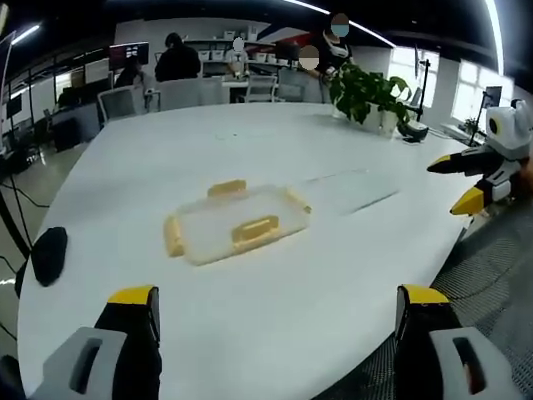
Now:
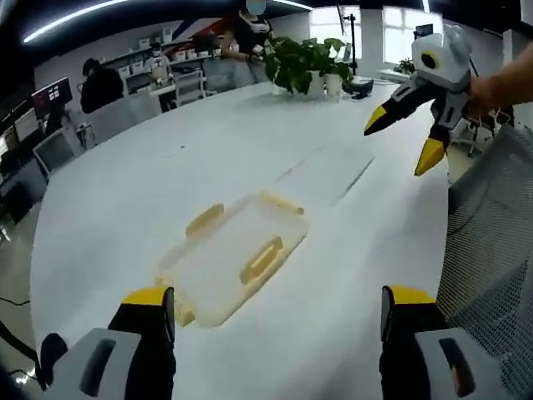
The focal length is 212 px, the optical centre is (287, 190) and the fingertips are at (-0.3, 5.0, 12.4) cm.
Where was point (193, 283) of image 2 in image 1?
[195, 229]
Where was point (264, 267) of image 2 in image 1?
[255, 235]
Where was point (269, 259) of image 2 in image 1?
[262, 230]
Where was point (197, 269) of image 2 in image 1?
[203, 221]
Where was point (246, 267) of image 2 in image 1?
[238, 227]
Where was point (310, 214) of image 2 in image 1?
[315, 215]
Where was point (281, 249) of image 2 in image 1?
[276, 228]
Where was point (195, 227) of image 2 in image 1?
[217, 191]
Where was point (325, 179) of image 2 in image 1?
[344, 194]
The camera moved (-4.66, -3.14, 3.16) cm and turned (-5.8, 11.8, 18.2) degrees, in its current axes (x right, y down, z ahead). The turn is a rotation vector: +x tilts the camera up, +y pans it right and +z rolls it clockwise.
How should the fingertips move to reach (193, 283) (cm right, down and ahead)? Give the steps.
Match in image 1: (195, 229)
Lens distortion: too large to triangulate
Estimated depth ≈ 19.8 cm
Right of the camera ≈ -10.2 cm
Down from the camera ≈ 10.0 cm
Offset = (right, down, depth) − fingertips = (-10.2, 10.0, 19.8) − (-0.3, 5.0, 12.4) = (-9.9, 5.0, 7.4) cm
Between the fingers? no
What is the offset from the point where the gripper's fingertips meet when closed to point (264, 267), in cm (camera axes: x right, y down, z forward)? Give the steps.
Match in image 1: (255, 235)
Lens distortion: small
Without the rotation = (255, 235) rotated by (5.8, -11.8, -18.2) degrees = (223, 230)
Shift in x = 223 − 264 = -41 px
Pixels from centre = 223 − 287 = -64 px
Depth = (focal length × move right − pixels from centre × move ahead) / shift = (212 × (-4.66) − (-64) × 3.16) / (-41) = (-987.92 − (-202.24)) / (-41) = -785.68 / (-41) = 19.2 cm
Right of the camera ≈ -2.2 cm
Down from the camera ≈ 7.3 cm
Offset = (right, down, depth) − fingertips = (-2.2, 7.3, 19.2) − (-0.3, 5.0, 12.4) = (-1.9, 2.3, 6.8) cm
Between the fingers? no
